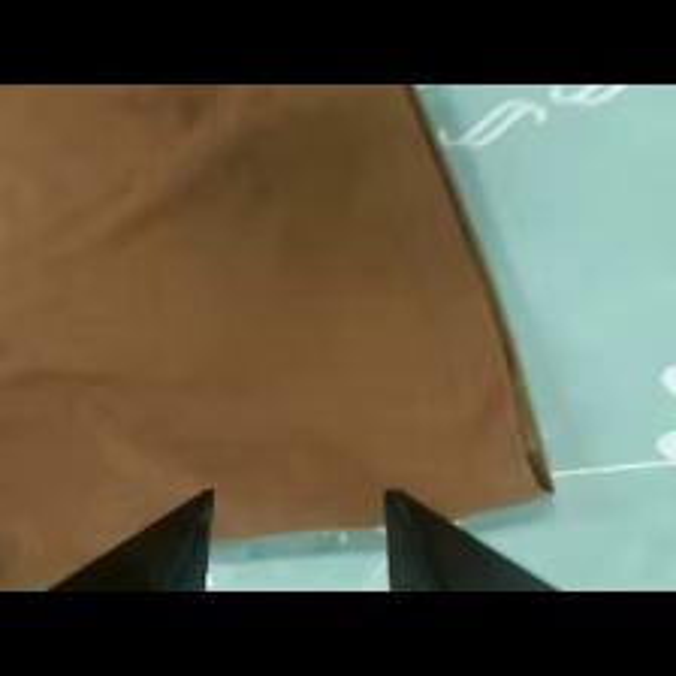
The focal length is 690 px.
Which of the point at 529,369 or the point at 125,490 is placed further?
the point at 125,490

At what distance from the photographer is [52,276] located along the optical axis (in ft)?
1.075

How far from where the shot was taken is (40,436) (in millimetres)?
362

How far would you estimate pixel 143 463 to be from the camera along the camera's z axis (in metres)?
0.335

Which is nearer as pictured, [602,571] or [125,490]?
[602,571]

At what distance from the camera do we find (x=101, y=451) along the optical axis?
34.6cm

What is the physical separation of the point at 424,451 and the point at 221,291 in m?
0.103

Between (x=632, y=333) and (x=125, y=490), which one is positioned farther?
(x=125, y=490)

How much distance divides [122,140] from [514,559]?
22.7cm

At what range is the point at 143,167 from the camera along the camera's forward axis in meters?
0.283

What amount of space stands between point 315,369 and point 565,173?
11.2 cm

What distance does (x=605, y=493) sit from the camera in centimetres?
23.5

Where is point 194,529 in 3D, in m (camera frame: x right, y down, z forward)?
(-0.024, 0.037, 0.168)

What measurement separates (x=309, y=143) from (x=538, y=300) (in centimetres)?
9.6

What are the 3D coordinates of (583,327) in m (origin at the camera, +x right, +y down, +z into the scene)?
(0.094, -0.016, 0.224)

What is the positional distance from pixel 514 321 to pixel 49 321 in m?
0.219

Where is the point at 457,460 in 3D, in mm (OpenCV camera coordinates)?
(60, 31, 252)

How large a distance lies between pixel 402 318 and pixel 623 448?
8.5cm

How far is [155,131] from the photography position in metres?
0.275

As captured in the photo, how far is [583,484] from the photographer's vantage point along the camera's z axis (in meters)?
0.238

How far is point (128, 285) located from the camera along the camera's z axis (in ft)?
1.005
